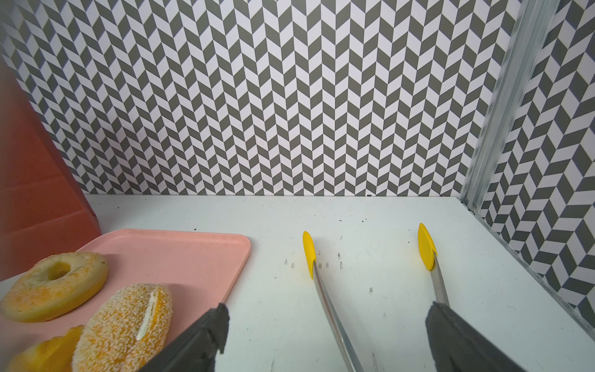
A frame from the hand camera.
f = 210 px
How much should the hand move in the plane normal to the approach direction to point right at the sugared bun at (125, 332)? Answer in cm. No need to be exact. left 16, down 9
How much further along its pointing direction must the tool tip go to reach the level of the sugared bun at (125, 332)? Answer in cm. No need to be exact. 4
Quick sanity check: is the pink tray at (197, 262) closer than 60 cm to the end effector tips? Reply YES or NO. YES
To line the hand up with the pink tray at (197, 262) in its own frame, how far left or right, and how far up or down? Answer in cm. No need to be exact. left 17, down 14
